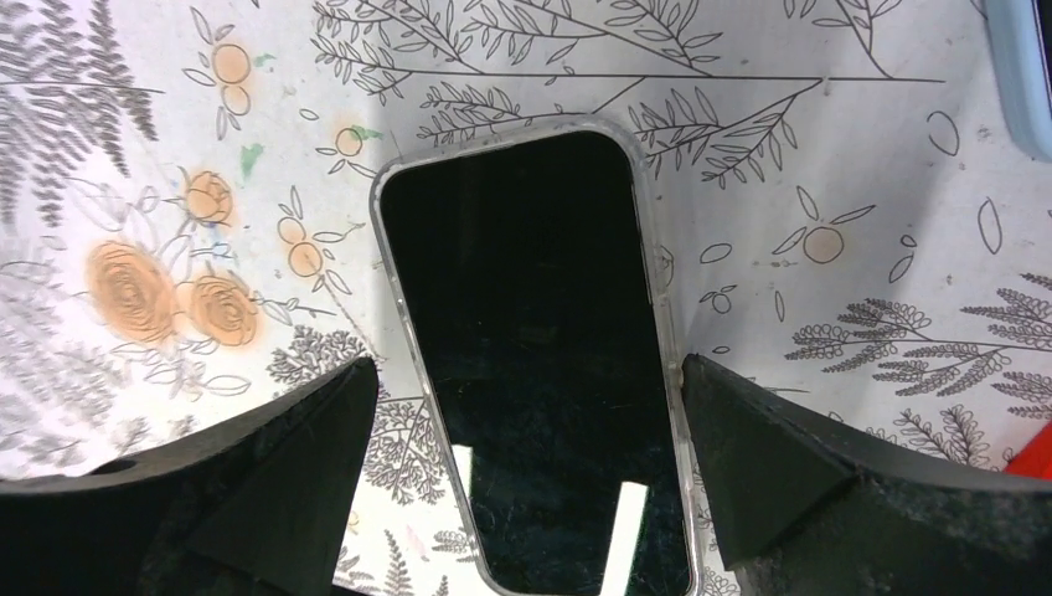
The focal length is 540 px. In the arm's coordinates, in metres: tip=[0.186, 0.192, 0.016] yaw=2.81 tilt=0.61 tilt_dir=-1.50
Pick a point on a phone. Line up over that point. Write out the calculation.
Phone: pixel (524, 273)
Going straight down, the gripper lands at: (537, 355)
Error right in the picture ~ -0.003 m
Error up in the picture ~ 0.025 m
Picture right, in the arm's axes = (cos(yaw), sin(yaw)) = (cos(2.81), sin(2.81)) = (-0.946, 0.326)
Picture up, in the arm's axes = (-sin(yaw), cos(yaw)) = (-0.326, -0.946)
Move = error right * picture right + error up * picture up = -0.003 * (-0.946, 0.326) + 0.025 * (-0.326, -0.946) = (-0.005, -0.025) m
Target = tip + move = (0.186, 0.192) + (-0.005, -0.025) = (0.181, 0.167) m
Distance to move = sqrt((-0.005)**2 + (-0.025)**2) = 0.025 m
Lined up to begin with (within 0.02 m)? 0.025 >= 0.02, so no
